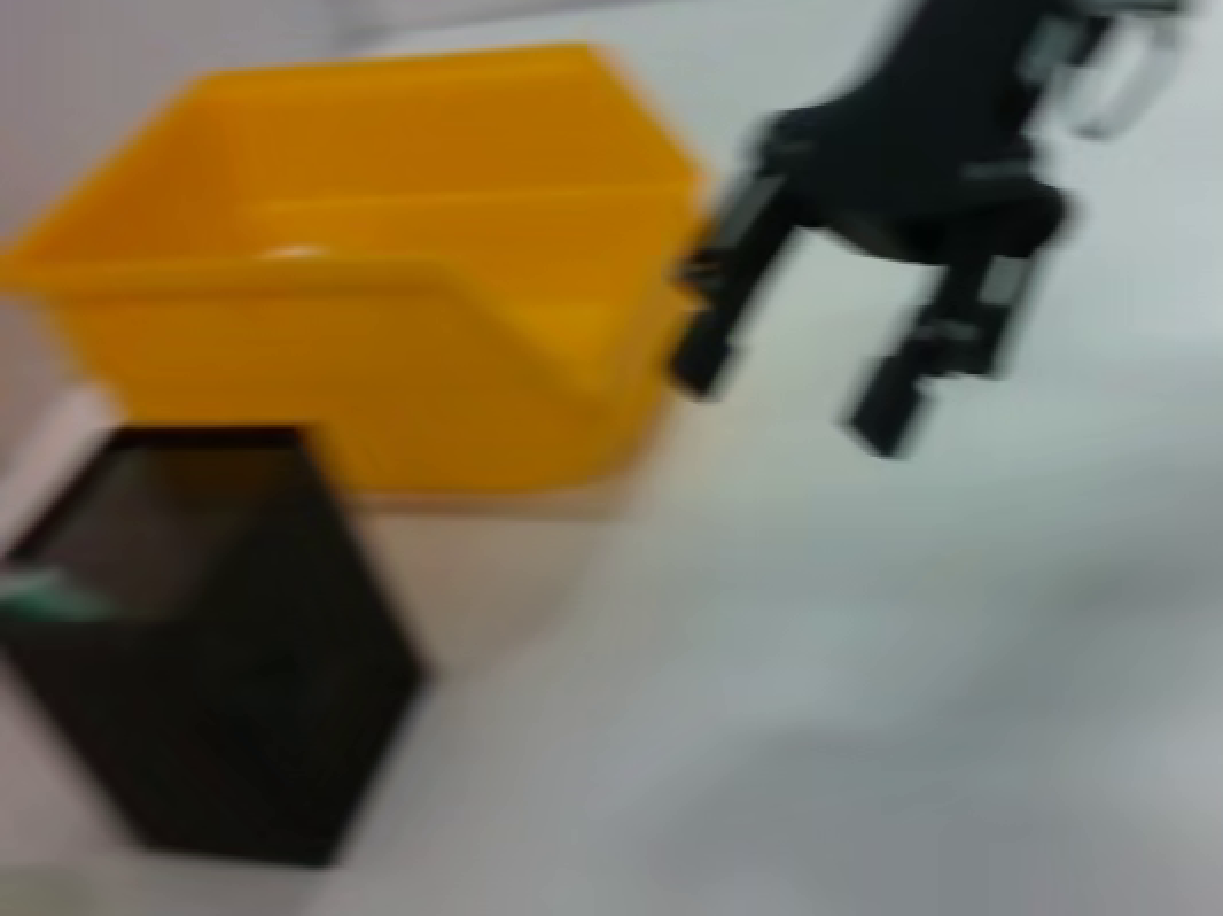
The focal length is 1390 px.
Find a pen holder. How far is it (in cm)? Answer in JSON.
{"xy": [209, 666], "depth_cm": 36.0}
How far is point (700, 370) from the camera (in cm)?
34.0
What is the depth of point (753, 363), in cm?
54.8
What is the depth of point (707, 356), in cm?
34.0
